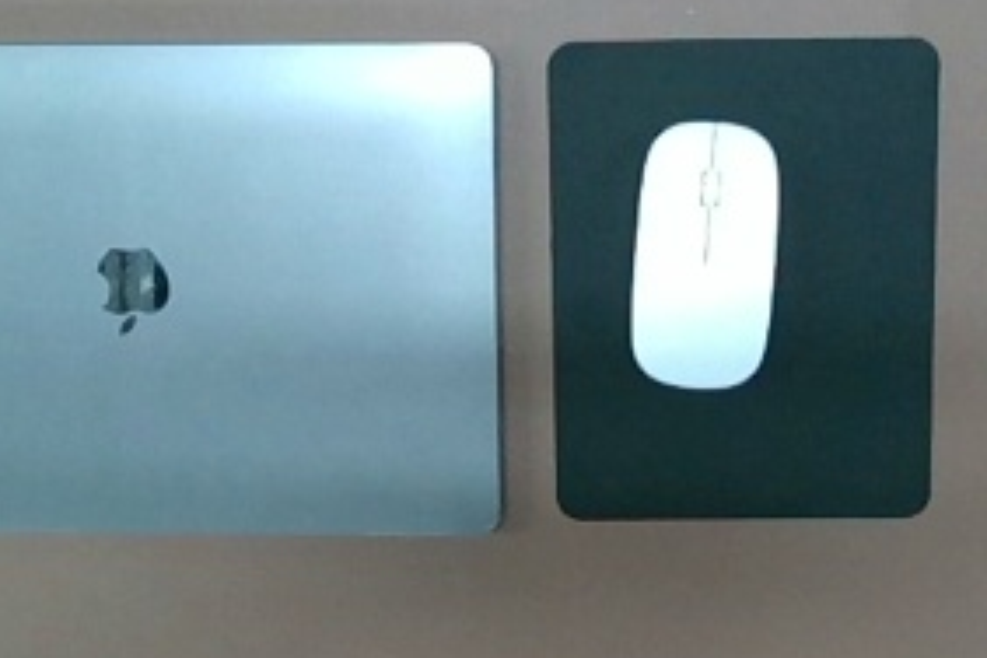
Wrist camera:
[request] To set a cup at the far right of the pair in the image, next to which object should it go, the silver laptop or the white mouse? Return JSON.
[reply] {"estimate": "the white mouse"}
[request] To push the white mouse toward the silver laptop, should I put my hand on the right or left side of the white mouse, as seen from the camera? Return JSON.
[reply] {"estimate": "right"}
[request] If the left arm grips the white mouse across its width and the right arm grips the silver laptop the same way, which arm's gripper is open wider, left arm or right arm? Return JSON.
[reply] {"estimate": "right arm"}
